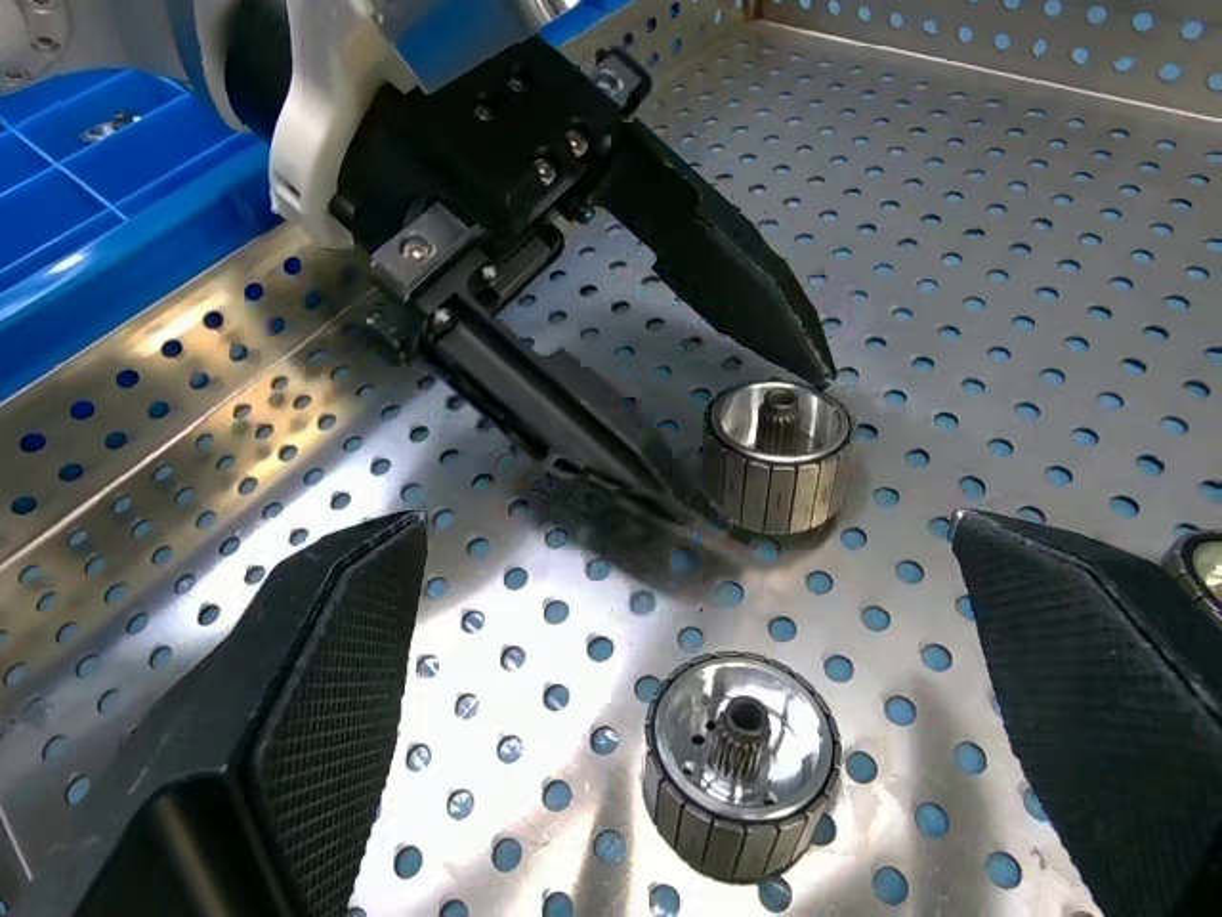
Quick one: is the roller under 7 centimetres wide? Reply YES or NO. YES
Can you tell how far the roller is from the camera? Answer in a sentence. The camera is 13.6 centimetres from the roller.
